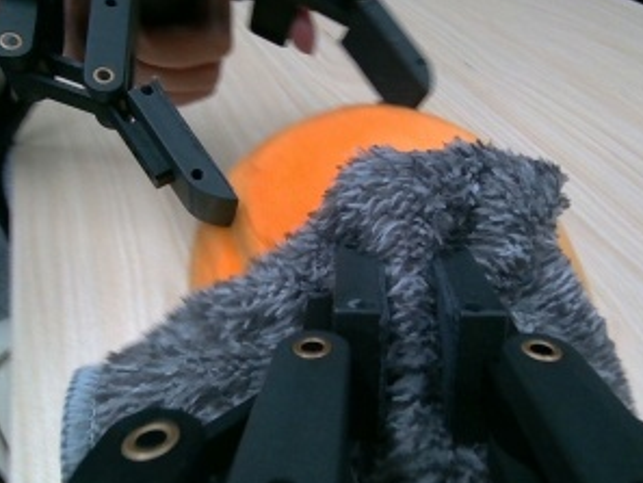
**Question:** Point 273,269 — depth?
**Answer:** 3in.

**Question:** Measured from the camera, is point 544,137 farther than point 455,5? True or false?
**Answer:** False.

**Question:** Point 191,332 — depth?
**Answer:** 3in.

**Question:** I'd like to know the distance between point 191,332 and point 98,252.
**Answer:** 8in.

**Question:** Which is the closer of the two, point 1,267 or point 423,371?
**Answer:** Point 423,371.

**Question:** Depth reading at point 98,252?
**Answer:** 10in.

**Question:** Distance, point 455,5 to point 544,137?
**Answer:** 10in.

